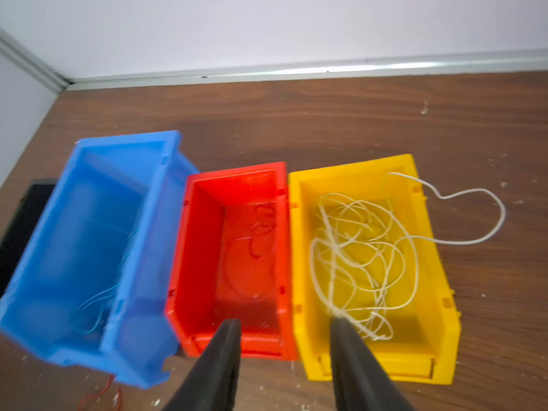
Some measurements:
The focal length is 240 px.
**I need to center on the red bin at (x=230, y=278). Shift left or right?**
Left

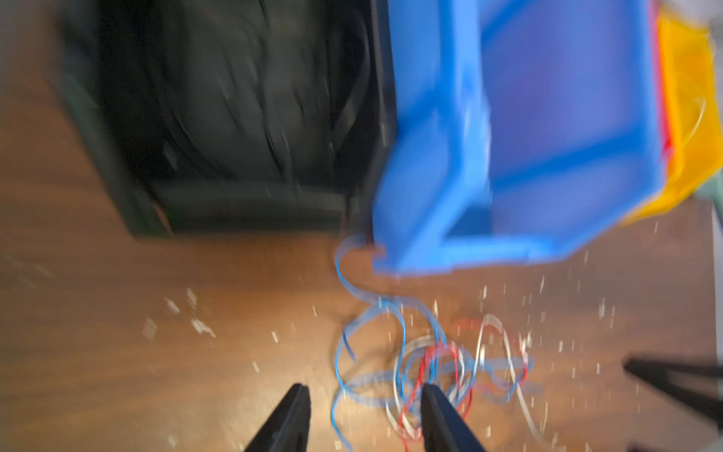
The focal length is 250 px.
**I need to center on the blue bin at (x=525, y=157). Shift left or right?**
Right

